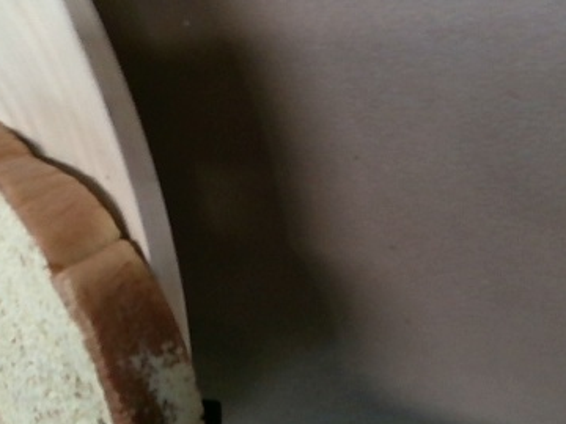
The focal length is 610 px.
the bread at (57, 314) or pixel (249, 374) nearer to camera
The bread at (57, 314) sits closer.
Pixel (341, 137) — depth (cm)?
Roughly 14 centimetres.
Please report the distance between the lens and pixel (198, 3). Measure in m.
Pixel (198, 3) sits about 0.15 metres away.
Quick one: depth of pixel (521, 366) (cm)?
I'd estimate 13 centimetres.
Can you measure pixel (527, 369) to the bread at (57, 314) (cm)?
Estimated: 10 centimetres.
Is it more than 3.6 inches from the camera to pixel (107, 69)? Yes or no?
Yes
